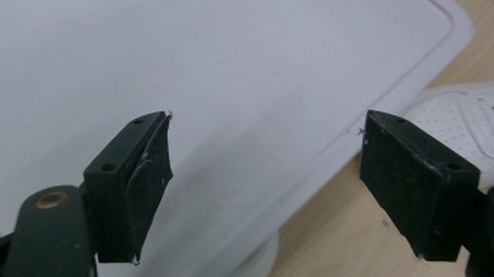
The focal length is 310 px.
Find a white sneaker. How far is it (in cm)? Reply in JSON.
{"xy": [481, 116], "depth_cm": 26.4}
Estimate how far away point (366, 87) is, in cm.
14.8
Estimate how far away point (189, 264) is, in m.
0.115
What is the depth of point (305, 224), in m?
0.284
